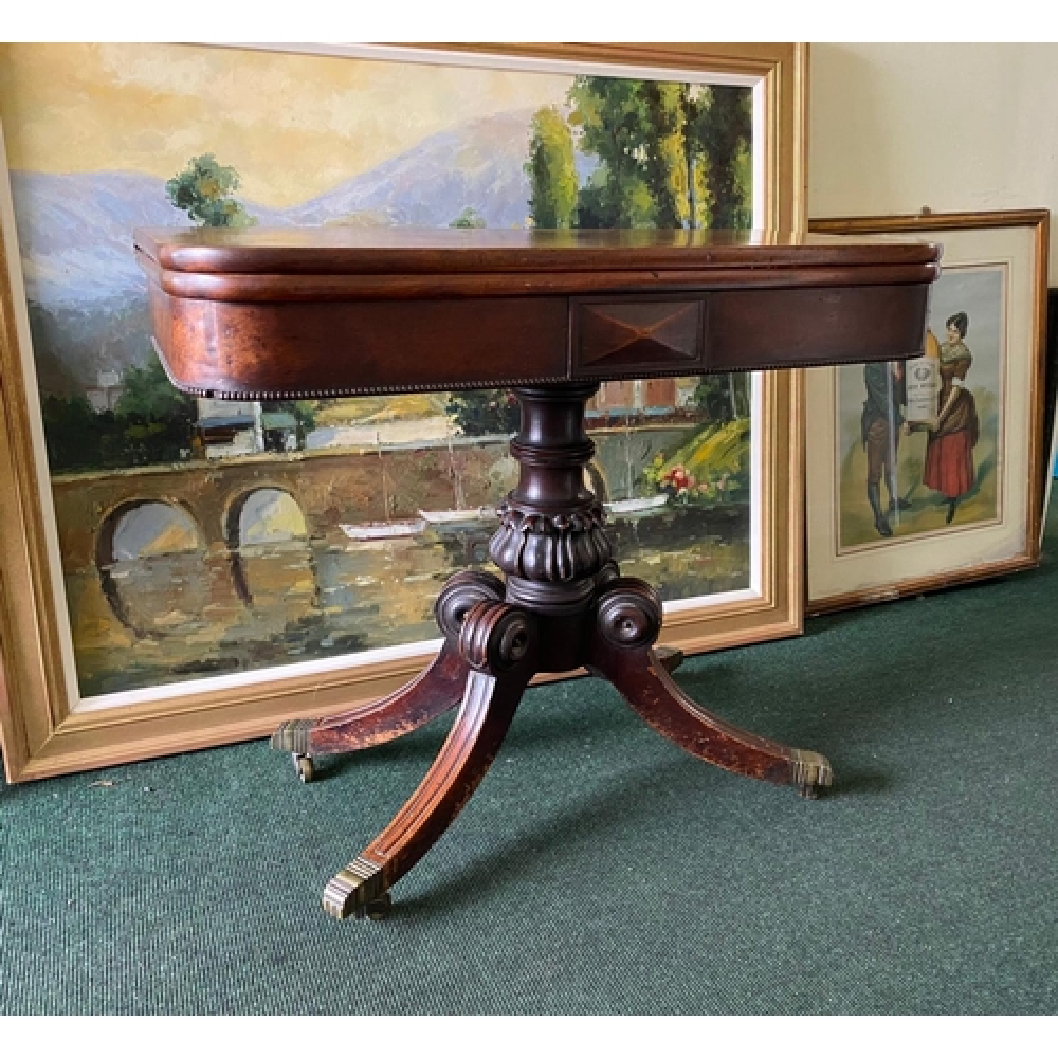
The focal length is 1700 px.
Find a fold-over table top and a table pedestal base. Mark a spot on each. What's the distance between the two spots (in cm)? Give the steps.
Fold-over table top: pixel (517, 303), depth ≈ 168.4 cm
Table pedestal base: pixel (523, 646), depth ≈ 196.1 cm
Difference across the image ≈ 35.9 cm
Depth difference = 196.1 − 168.4 = 27.7 cm
Total distance = √(difference across the image² + depth difference²) = √(35.9² + 27.7²) = 45.3 cm
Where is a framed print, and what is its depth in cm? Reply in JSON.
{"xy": [934, 426], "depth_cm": 272.5}
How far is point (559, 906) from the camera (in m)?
1.884
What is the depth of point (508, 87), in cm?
226.6
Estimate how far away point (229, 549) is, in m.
2.265
